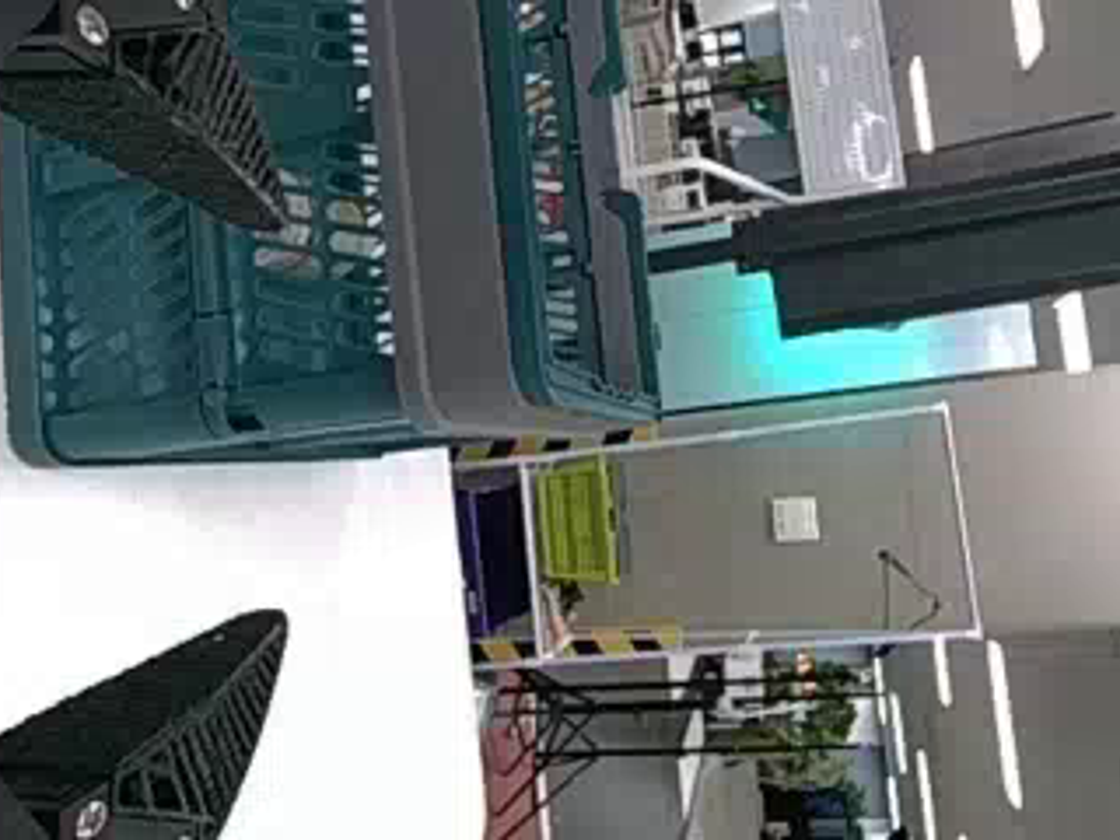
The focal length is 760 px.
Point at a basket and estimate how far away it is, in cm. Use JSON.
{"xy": [218, 341], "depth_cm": 30.8}
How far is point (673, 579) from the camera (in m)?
2.320
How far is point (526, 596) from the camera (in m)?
2.159
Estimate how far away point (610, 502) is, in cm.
217.0
